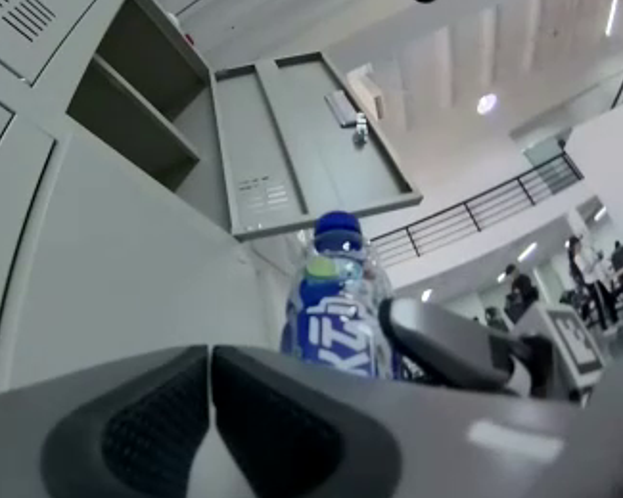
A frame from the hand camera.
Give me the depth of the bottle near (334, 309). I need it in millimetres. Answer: 164 millimetres, roughly.
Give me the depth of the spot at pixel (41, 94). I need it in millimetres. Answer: 113 millimetres, roughly.
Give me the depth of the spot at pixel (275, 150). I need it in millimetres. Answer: 437 millimetres, roughly.
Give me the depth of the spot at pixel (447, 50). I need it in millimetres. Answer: 3765 millimetres, roughly.
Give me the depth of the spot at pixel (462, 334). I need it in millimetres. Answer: 164 millimetres, roughly.
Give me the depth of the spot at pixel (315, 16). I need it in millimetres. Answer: 1383 millimetres, roughly.
